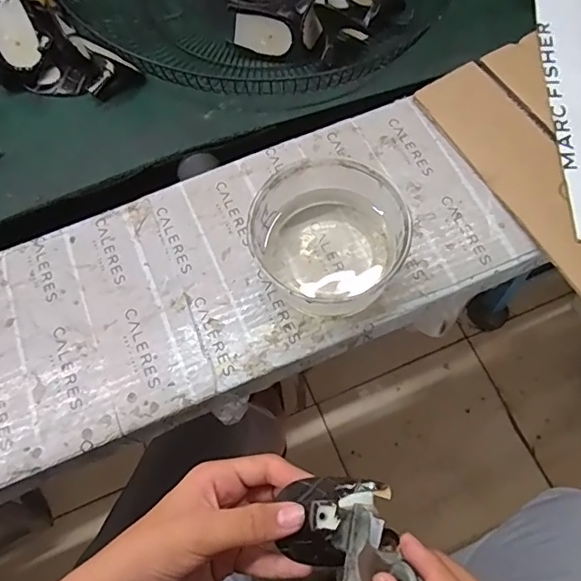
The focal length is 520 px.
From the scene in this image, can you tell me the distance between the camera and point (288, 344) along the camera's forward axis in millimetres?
409

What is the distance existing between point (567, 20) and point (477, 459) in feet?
2.916

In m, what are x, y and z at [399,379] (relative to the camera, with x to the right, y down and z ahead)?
(0.256, 0.210, 1.212)

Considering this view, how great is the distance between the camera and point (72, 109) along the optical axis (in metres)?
0.541

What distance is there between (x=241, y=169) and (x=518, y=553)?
443 mm

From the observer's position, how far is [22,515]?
3.532ft

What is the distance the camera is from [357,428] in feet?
3.884

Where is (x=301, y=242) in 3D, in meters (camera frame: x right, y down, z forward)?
(0.009, -0.040, 0.429)

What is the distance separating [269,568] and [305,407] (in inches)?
34.91

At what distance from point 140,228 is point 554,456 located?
3.508ft

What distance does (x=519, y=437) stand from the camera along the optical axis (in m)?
1.116

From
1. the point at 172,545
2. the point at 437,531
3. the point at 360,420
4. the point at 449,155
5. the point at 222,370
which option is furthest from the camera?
the point at 360,420

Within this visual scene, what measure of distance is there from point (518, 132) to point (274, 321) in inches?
10.88

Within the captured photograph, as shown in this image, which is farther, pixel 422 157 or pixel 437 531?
pixel 437 531

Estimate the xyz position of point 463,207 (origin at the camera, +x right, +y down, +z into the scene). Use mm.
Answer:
(149, -72, 441)

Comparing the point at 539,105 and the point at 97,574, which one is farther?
the point at 539,105

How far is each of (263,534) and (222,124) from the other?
38.3 cm

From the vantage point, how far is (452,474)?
1110mm

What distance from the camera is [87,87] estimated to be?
21.25 inches

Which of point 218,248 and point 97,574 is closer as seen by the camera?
point 97,574

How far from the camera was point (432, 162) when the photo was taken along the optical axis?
1.512 feet

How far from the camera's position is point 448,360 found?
1.215 meters

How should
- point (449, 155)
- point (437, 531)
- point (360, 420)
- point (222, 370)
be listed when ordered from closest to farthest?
1. point (222, 370)
2. point (449, 155)
3. point (437, 531)
4. point (360, 420)
